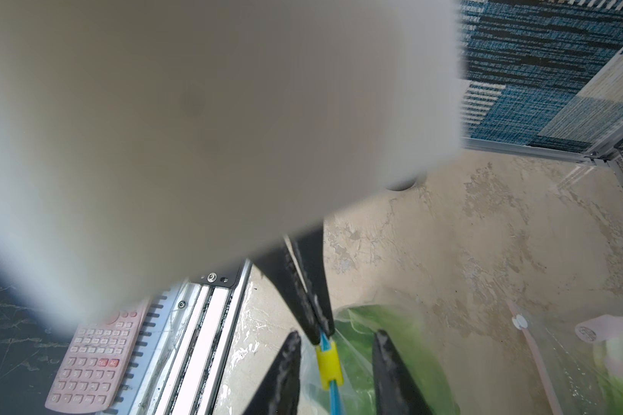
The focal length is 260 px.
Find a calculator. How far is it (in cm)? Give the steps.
Pixel: (86, 383)
Edges: (70, 342), (127, 365)
Size in the image = √((127 − 70)² + (365 − 342)²) = 61 px
Actual size ≈ 8.1 cm
Depth = focal length × actual size ÷ size in the image = 260 × 8.1 ÷ 61 = 34.5 cm
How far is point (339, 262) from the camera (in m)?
0.420
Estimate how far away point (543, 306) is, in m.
0.412
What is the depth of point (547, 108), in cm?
55.4
